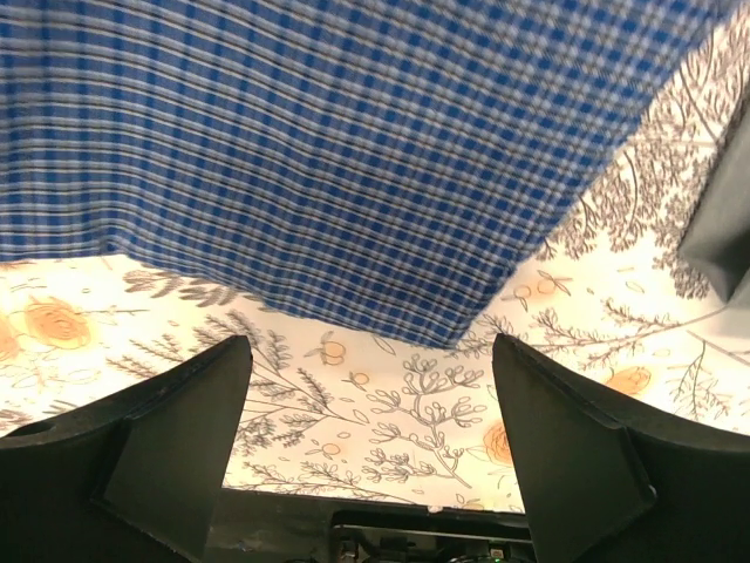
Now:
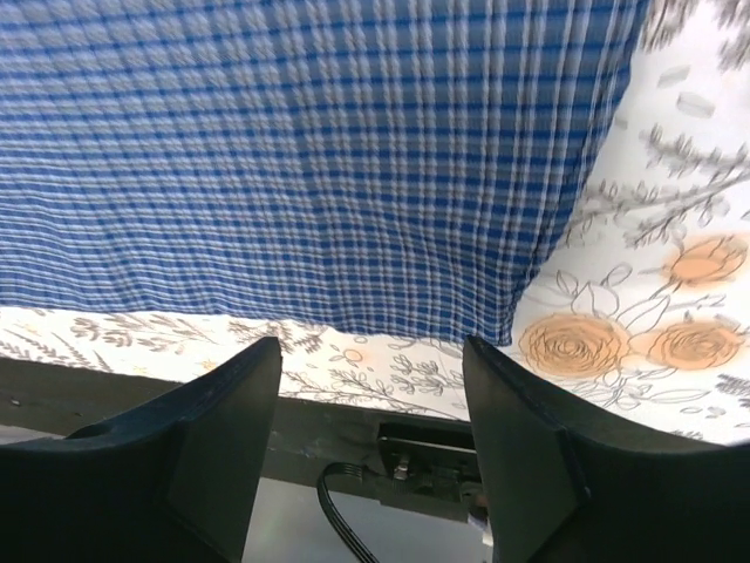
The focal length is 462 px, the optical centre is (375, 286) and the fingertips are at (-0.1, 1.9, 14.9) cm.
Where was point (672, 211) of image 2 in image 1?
[610, 348]
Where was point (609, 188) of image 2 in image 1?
[574, 331]
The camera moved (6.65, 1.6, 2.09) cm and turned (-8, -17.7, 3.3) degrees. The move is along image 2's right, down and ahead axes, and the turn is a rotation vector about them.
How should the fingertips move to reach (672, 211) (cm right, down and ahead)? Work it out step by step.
In image 1: (610, 348)
Lens distortion: small
Corrected for the turn = (610, 348) rotated by (8, 17.7, -3.3) degrees = (831, 268)
Disparity in x = 831 - 672 = 159 px
Pixels from centre = 831 - 375 = 456 px
Depth = (focal length · move right - pixels from centre · move ahead) / disparity = (462 · 6.65 - 456 · 2.09) / 159 = (3072.3 - 953.04) / 159 = 2119.26 / 159 = 13.3 cm
Right of the camera ≈ 8.7 cm
Down from the camera ≈ -2.2 cm
From the fingertips = (right, down, depth) - fingertips = (8.7, -2.2, 13.3) - (-0.1, 1.9, 14.9) = (8.8, -4.1, -1.6) cm
Between the fingers? no
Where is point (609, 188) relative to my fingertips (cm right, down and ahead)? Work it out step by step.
In image 1: (574, 331)
Lens distortion: small
Corrected for the turn = (574, 331) rotated by (8, 17.7, -3.3) degrees = (777, 250)
Disparity in x = 777 - 609 = 168 px
Pixels from centre = 777 - 375 = 402 px
Depth = (focal length · move right - pixels from centre · move ahead) / disparity = (462 · 6.65 - 402 · 2.09) / 168 = (3072.3 - 840.18) / 168 = 2232.12 / 168 = 13.3 cm
Right of the camera = (x - centre x) · depth / focal length = (609 - 375) · 13.3 / 462 = 6.7 cm
Down from the camera = (y - centre y) · depth / focal length = (188 - 286) · 13.3 / 462 = -2.8 cm
From the fingertips = (right, down, depth) - fingertips = (6.7, -2.8, 13.3) - (-0.1, 1.9, 14.9) = (6.8, -4.7, -1.6) cm
Between the fingers? no
